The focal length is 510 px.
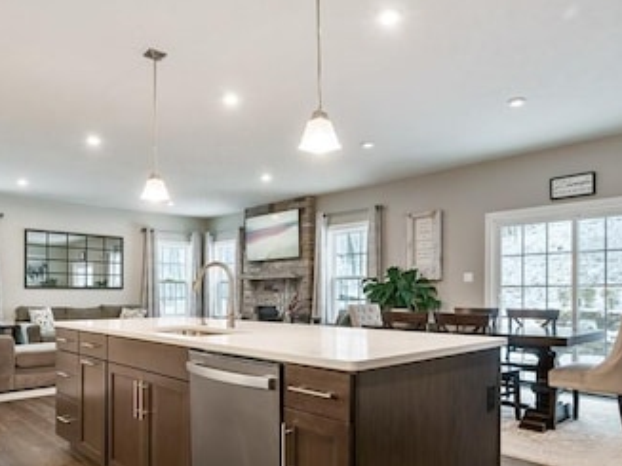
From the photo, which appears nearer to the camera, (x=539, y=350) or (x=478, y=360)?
(x=478, y=360)

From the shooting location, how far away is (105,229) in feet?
29.8

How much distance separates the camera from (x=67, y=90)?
4.01 m

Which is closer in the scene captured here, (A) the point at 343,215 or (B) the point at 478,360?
(B) the point at 478,360

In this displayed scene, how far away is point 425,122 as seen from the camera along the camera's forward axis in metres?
4.80

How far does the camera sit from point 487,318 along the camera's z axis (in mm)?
4359

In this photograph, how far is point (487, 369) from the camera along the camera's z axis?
209 centimetres

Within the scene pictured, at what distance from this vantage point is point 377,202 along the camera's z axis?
7.39 meters

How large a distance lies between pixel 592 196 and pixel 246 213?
18.8ft

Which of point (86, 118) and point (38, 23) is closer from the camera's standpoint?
point (38, 23)

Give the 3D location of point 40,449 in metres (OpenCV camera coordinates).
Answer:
(-1.86, 1.50, 3.29)

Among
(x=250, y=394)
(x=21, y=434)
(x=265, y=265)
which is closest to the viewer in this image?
(x=250, y=394)

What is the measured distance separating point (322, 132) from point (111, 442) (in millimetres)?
2050

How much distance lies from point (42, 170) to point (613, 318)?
672cm

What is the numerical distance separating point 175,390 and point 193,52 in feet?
7.25

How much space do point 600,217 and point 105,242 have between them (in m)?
7.62

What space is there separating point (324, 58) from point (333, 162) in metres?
2.76

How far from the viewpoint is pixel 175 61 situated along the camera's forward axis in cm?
354

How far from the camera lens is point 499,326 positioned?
5.27m

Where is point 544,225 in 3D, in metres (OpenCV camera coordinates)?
(2.55, -0.05, 5.66)

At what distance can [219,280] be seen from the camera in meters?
10.3

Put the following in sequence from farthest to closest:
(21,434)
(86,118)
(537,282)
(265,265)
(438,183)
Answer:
(265,265), (438,183), (537,282), (86,118), (21,434)

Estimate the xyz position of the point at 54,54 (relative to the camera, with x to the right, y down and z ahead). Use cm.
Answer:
(-166, -113, 340)
